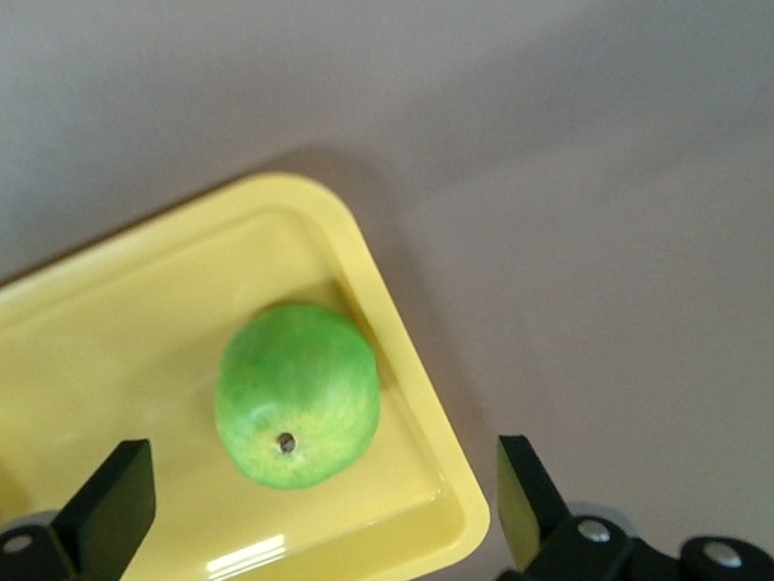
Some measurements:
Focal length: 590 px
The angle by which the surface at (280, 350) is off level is 75 degrees.
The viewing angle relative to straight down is 29 degrees.
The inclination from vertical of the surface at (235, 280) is 89 degrees.
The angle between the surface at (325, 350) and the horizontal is 72 degrees.
